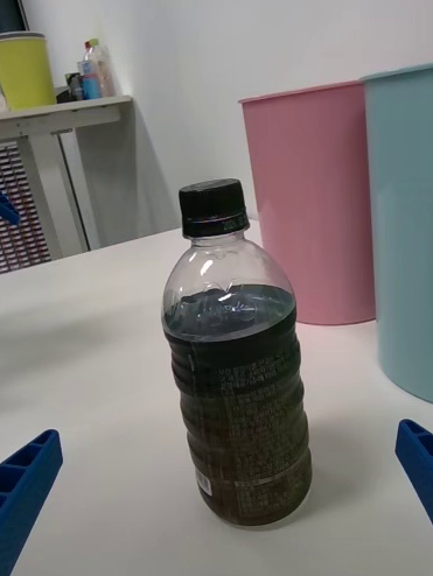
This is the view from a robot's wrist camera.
**The spot at pixel 148,43 or the bottle seen at 235,363, farther from camera? Answer in a sentence.**
Between the spot at pixel 148,43 and the bottle seen at 235,363, the more distant from the lens is the spot at pixel 148,43.

**Measured from the camera, is the spot at pixel 33,210 farther than the spot at pixel 106,92?**
Yep

**Along the viewing direction, how far away is the spot at pixel 350,233? Roughly is fine. Answer in a sentence.**
Relative to the camera, the spot at pixel 350,233 sits at a depth of 42 cm.

**Give me the range from the camera to the spot at pixel 1,97. Roughly is fine. Answer in a sentence.**
The distance between the lens and the spot at pixel 1,97 is 156 cm.

